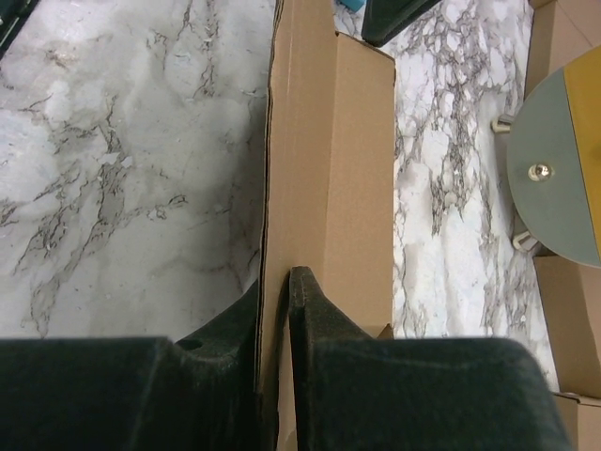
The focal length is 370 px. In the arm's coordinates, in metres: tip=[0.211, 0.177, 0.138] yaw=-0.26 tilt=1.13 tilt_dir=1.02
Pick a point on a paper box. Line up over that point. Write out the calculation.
Paper box: at (578, 411)
Going straight down, the gripper lands at: (194, 280)
Gap right in the picture ~ 0.409 m
Gap up in the picture ~ -0.143 m
Picture right, in the arm's axes = (cos(yaw), sin(yaw)) = (cos(-0.26), sin(-0.26)) = (0.966, -0.257)
Picture up, in the arm's axes = (-sin(yaw), cos(yaw)) = (0.257, 0.966)
Move = gap right * picture right + gap up * picture up = 0.409 * (0.966, -0.257) + (-0.143) * (0.257, 0.966) = (0.358, -0.243) m
Goal = tip + move = (0.211, 0.177) + (0.358, -0.243) = (0.569, -0.066) m
Distance to move = sqrt(0.358**2 + (-0.243)**2) = 0.433 m
Lined up before moving (within 0.02 m)? 0.433 >= 0.02, so no
